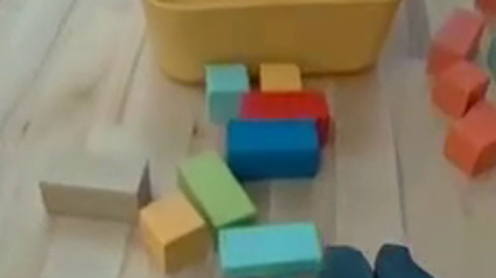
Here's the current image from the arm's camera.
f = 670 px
Question: Scanning the image like a line of Arabic text, which would you come to first, the orange cube at column 459, row 84 or the red block at column 304, row 104?
Options: the red block | the orange cube
Answer: the orange cube

Question: Quick one: tapping the orange cube at column 459, row 84 to move it farther from the green block at column 206, row 181. left or right side, as seen in the image?
Options: right | left
Answer: left

Question: In a top-to-bottom list of what's in the photo, would the red block at column 304, row 104 be placed after the green block at column 206, row 181?
Options: yes | no
Answer: no

Question: Which would survive longer if the image were gradually cropped from the left: the green block at column 206, row 181 or the red block at column 304, row 104?
Options: the green block | the red block
Answer: the red block

